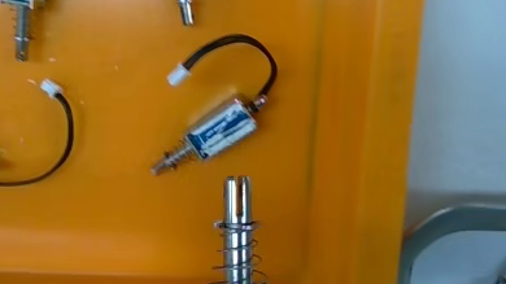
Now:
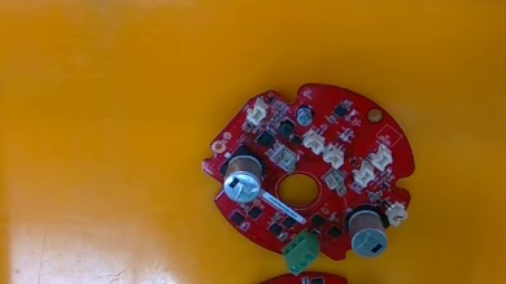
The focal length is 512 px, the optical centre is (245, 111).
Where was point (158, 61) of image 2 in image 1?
out of view
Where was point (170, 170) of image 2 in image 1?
out of view
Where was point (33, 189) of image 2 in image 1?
out of view
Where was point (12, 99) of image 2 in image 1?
out of view
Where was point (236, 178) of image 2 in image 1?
out of view
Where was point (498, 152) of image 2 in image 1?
out of view
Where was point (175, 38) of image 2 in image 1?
out of view
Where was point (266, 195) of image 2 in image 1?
out of view
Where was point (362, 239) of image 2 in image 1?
out of view
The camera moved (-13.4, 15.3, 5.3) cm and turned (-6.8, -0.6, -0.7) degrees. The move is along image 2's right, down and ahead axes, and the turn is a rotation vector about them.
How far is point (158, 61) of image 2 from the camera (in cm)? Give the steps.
Same point in image 1: out of view, so can't triangulate
Depth ≈ 22.2 cm
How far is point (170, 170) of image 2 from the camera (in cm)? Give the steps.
Same point in image 1: out of view, so can't triangulate
Depth ≈ 23.8 cm
